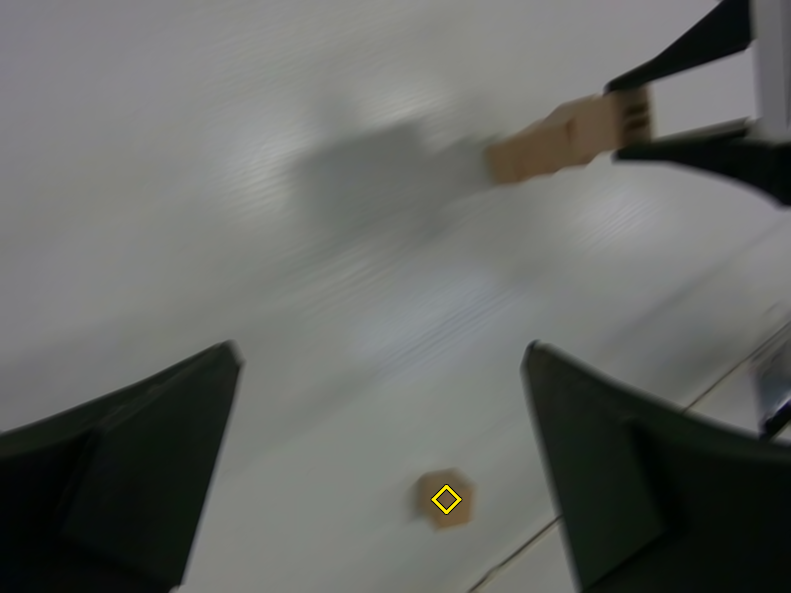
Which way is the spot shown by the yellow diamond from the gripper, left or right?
Right

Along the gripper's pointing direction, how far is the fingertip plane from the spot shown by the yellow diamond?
0.032 metres

